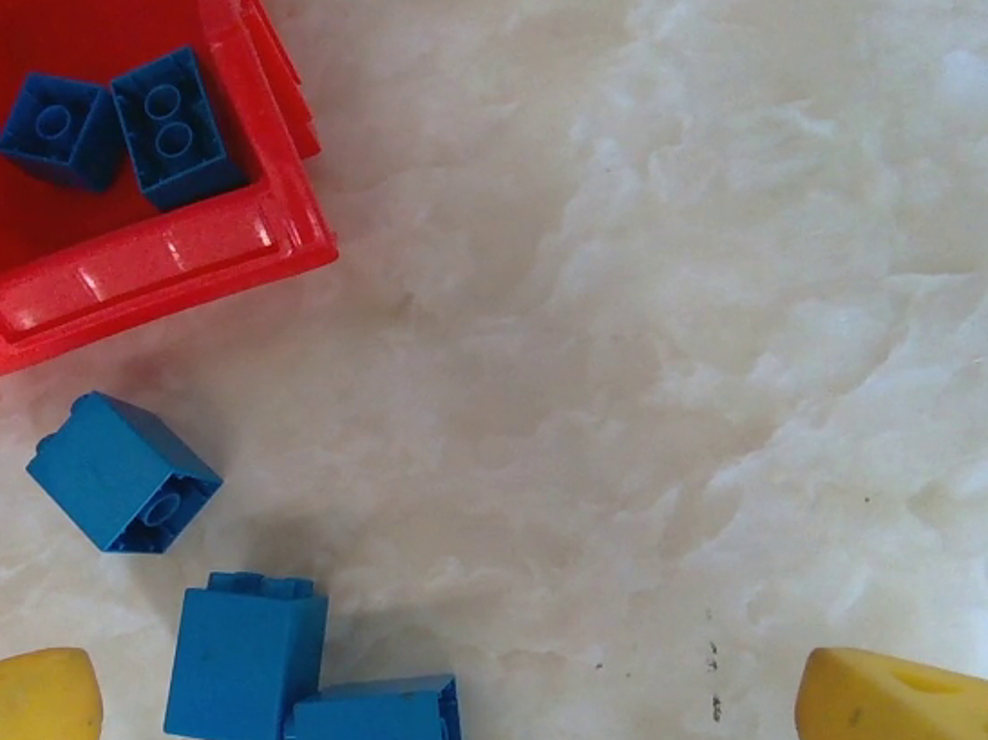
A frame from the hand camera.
From the camera's view, which side of the blue lego at (116,471), right or left, is nearer to the gripper? right
Which side edge of the frame is the blue lego at (116,471) closest to: right or left? left
